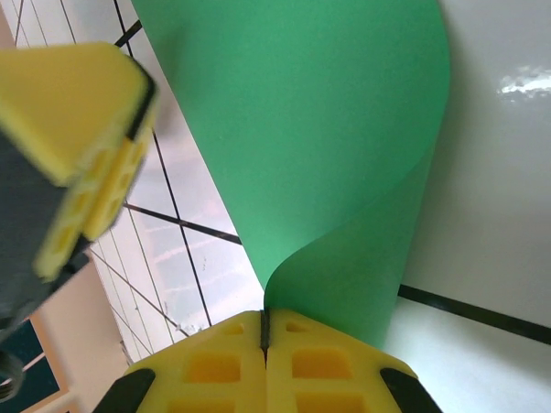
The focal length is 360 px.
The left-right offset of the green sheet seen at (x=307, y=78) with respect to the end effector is 11mm right.
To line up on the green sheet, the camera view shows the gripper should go up.
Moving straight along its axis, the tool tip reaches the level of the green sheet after 31mm.
